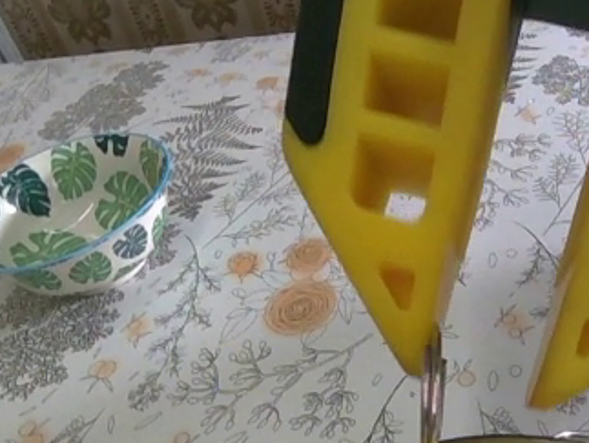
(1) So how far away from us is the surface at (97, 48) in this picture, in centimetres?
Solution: 80.2 centimetres
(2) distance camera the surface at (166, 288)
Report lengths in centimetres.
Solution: 42.2 centimetres
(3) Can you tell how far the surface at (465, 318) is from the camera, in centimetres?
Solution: 34.3 centimetres
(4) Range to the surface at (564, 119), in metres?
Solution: 0.451 metres
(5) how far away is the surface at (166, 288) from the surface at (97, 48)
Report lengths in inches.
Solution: 18.1 inches
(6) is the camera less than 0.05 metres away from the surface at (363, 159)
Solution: no
